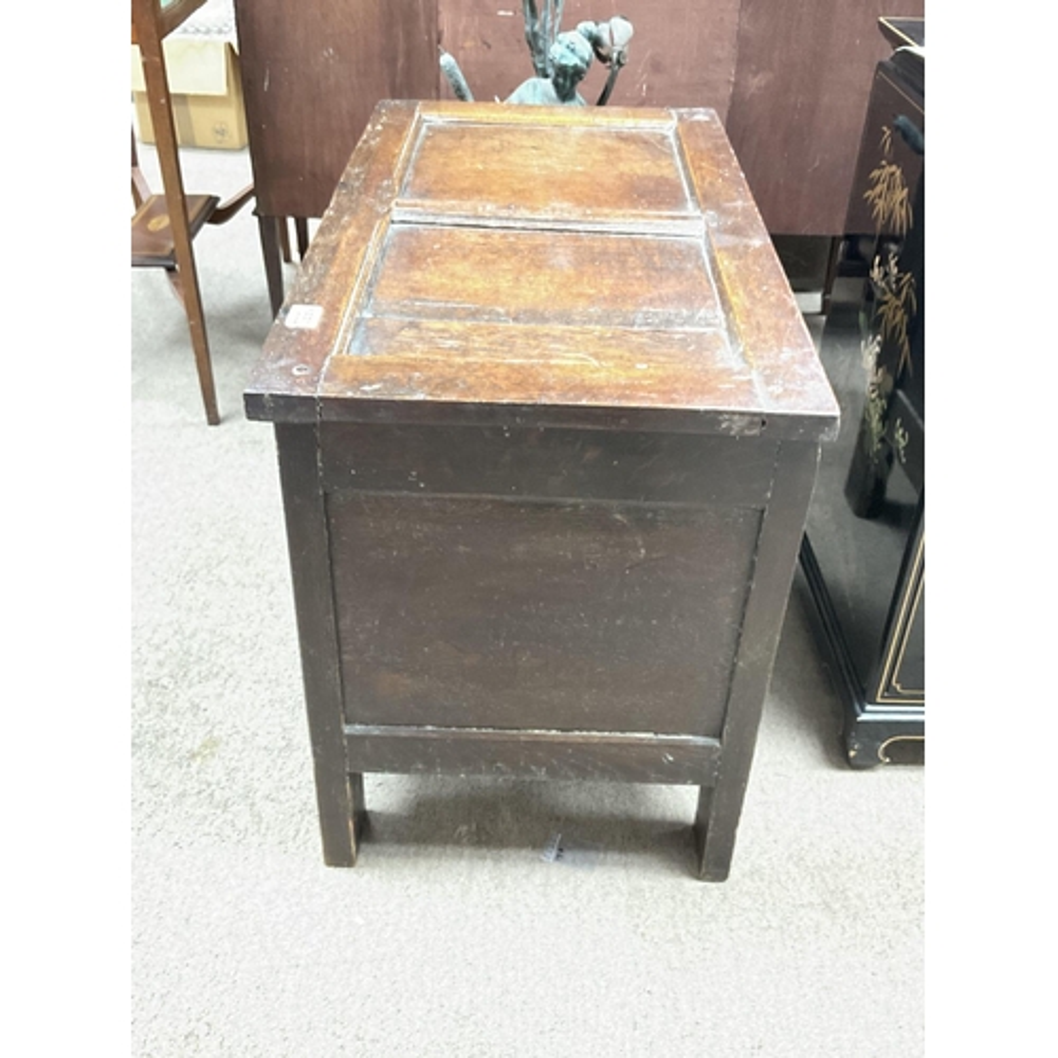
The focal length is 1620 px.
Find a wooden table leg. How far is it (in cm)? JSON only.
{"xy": [318, 644], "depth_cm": 154.2}
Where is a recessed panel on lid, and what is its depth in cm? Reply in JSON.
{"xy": [542, 276], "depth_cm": 157.8}
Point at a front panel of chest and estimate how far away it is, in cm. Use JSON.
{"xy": [538, 576], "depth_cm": 149.9}
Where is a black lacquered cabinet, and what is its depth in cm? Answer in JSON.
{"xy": [879, 436], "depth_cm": 183.3}
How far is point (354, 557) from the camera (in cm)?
148.8
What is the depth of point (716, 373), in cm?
142.8
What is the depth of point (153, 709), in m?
1.94
